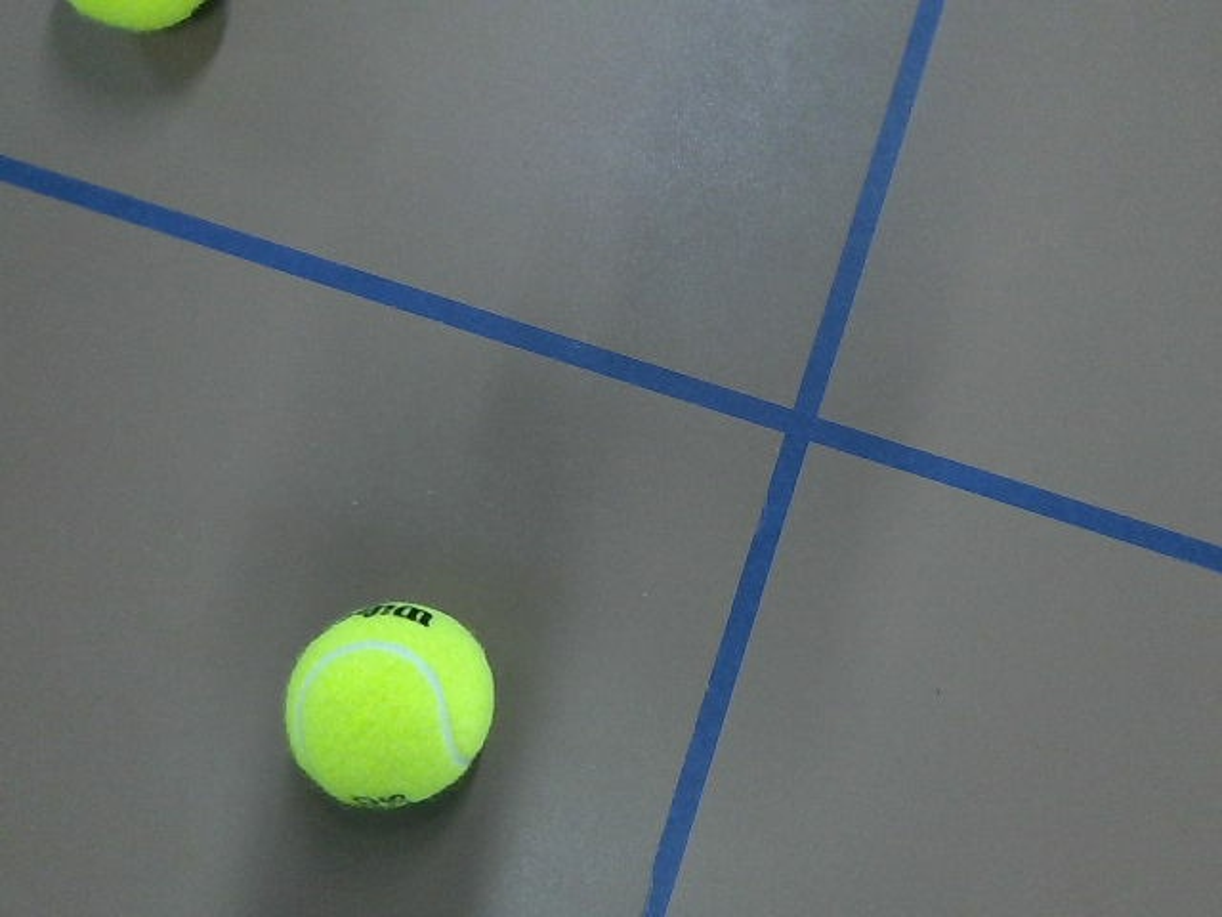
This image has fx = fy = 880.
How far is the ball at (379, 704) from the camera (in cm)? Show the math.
True size ≈ 6.7 cm
Edges: (285, 704), (493, 704)
Apparent size = 493 - 285 = 208 px
Distance = focal length · true size / apparent size = 880 · 6.7 / 208 = 28.3 cm
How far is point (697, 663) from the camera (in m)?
0.34
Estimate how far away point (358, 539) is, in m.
0.34
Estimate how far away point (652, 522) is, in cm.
34.8
